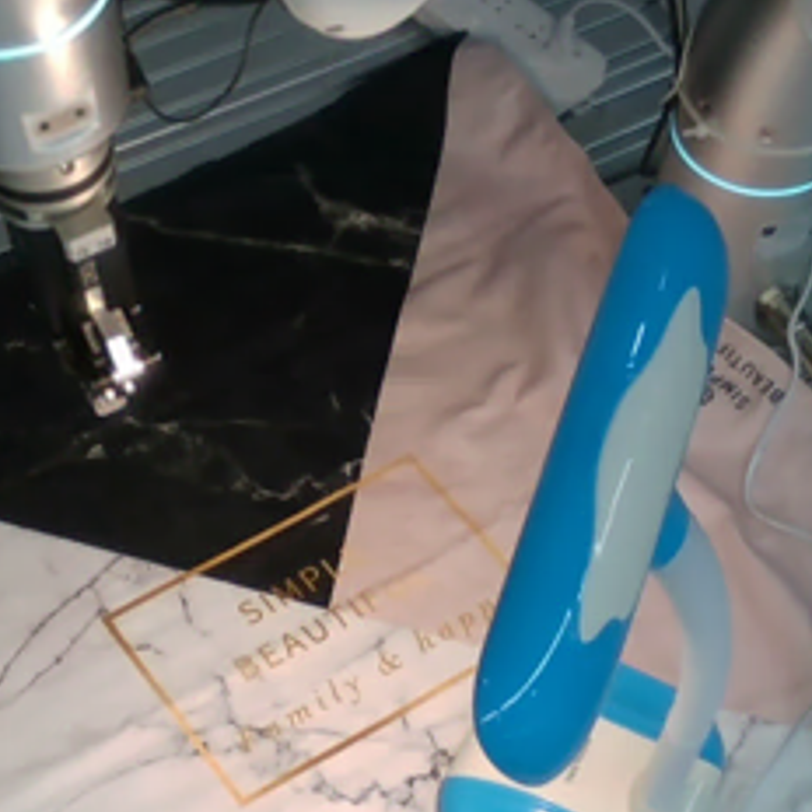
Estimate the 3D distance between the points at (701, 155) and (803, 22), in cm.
14.3
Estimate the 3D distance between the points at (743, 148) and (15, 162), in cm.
52.6
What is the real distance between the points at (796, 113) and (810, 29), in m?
0.07
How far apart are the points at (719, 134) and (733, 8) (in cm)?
9.2
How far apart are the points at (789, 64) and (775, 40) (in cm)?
1.9
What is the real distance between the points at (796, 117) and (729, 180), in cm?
7.2
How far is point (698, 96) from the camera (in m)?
1.08
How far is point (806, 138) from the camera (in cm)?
106.3
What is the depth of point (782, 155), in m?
1.07
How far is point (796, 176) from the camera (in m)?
1.10
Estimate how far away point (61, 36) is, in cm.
71.7
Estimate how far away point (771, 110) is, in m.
1.04
